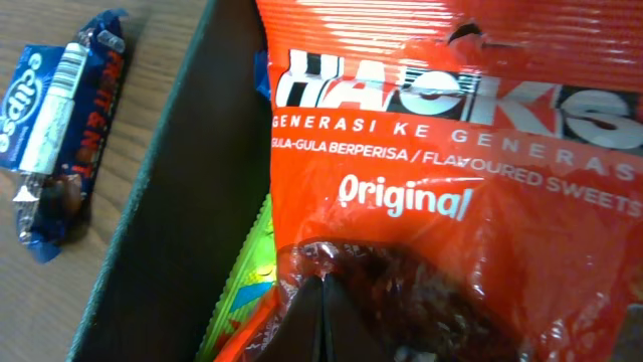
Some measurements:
Question: Is the point at (185,226) or is the point at (90,181) the farther one from the camera?
Answer: the point at (90,181)

Question: Is the point at (451,265) or is the point at (154,241) the farther one from the camera?
Answer: the point at (154,241)

Question: Range to the point at (151,162)? Report lengths in mm.
Answer: 82 mm

Question: How far do you reckon the point at (151,162) is from the point at (185,226)? Report lengths in mm.
Answer: 24 mm

Question: What distance separates the point at (564,84) from the camera? Report lengths in mm.
Answer: 72 mm

Question: Checking: how far is the point at (170,221) from my camera right now? Report lengths in mm.
Answer: 92 mm

Question: How far does the point at (90,181) sit from the point at (451,265)? Report lengths in mm.
Answer: 199 mm

